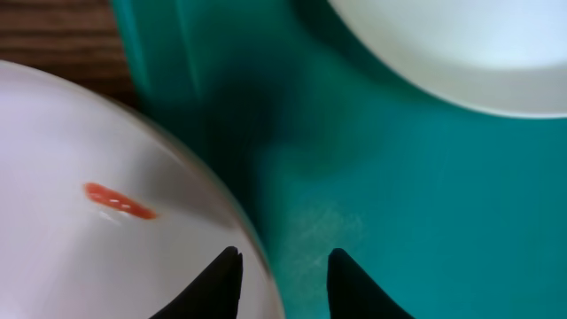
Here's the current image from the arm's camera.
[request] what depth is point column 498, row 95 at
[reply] 4.3in
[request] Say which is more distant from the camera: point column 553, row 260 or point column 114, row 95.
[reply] Point column 553, row 260
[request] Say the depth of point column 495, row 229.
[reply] 5.4in
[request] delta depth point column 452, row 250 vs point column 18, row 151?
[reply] 1.1in
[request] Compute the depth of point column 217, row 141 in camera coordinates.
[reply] 4.8in
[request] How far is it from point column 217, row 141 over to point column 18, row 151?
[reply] 3.1in
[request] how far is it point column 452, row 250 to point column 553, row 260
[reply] 2.0in
